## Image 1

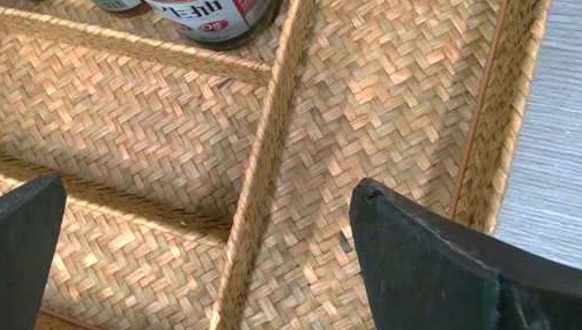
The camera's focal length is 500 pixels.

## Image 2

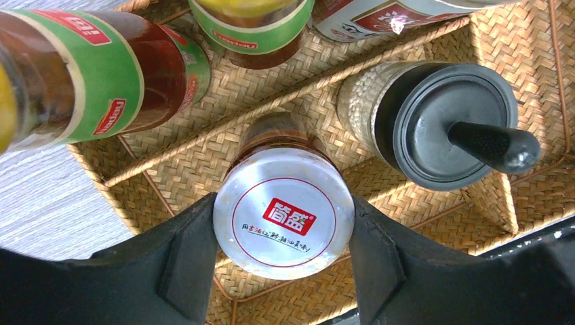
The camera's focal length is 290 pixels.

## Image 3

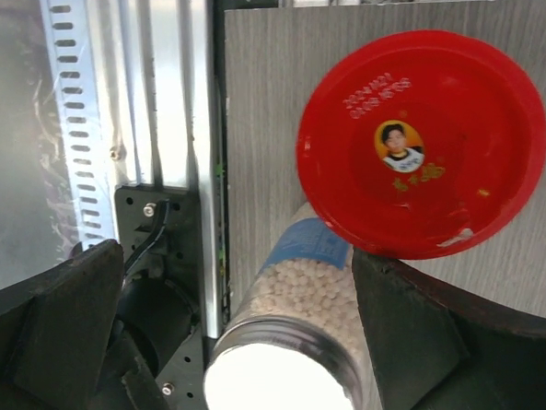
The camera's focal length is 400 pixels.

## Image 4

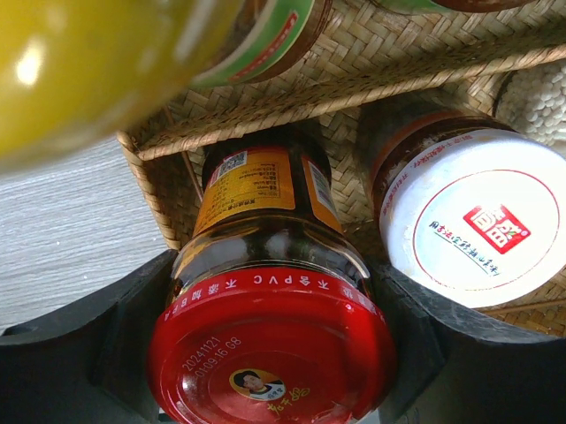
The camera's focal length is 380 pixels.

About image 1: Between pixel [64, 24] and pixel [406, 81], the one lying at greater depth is pixel [406, 81].
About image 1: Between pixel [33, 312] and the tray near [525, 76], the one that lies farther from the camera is the tray near [525, 76].
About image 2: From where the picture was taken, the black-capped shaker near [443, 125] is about 0.133 m away.
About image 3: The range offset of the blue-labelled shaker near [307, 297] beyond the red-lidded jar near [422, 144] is 0.053 m.
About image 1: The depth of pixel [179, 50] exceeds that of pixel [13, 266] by 0.124 m.
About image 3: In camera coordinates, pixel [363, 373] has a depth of 0.147 m.
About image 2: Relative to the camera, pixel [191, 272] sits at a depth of 0.101 m.
